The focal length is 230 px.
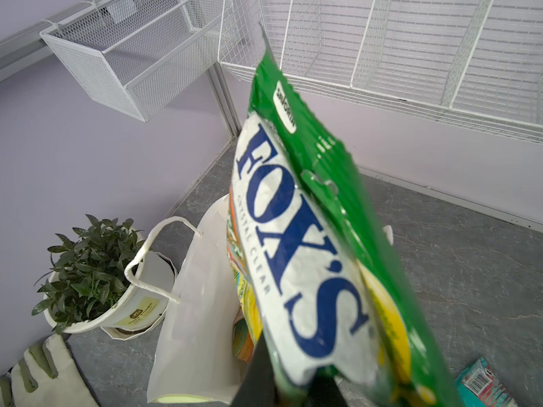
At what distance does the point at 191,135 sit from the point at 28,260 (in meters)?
0.411

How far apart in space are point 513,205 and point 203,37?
69.5 centimetres

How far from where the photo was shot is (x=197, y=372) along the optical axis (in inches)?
9.84

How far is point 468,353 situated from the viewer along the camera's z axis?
1.190 feet

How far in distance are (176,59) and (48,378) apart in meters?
0.596

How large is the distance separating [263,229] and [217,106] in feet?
2.334

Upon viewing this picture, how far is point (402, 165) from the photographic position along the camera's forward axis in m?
0.536

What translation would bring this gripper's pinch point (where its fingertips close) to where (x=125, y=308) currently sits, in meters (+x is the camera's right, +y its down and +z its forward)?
(-0.244, 0.114, 0.301)

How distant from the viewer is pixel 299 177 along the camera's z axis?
75 mm

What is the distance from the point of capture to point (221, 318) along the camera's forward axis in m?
0.328

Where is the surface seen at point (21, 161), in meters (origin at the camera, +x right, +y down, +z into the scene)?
(-0.411, -0.066, 0.405)

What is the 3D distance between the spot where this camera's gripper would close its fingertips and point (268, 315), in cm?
3.9

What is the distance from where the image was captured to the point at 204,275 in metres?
0.282

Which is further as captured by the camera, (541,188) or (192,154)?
(192,154)

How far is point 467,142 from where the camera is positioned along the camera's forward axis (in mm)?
420

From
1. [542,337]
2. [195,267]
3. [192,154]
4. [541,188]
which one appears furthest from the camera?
[192,154]

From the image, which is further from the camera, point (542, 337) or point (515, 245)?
point (515, 245)

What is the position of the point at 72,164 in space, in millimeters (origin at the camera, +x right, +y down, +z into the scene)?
(-379, -71, 462)

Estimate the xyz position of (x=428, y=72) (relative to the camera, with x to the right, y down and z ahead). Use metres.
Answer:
(0.268, -0.210, 0.365)

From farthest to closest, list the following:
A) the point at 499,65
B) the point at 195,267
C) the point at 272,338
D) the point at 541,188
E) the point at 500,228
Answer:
the point at 500,228
the point at 541,188
the point at 499,65
the point at 195,267
the point at 272,338

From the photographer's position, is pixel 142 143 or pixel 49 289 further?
pixel 142 143

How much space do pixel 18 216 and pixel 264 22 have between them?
0.555 m

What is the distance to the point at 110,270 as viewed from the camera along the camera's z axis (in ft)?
1.311

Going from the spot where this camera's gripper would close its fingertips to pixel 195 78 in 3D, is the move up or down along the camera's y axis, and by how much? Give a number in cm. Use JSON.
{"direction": "up", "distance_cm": 26.1}

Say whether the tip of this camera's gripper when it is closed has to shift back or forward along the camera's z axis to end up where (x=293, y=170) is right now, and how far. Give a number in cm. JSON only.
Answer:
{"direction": "back", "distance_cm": 2.0}

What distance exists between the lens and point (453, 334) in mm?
379

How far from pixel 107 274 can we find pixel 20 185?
223 millimetres
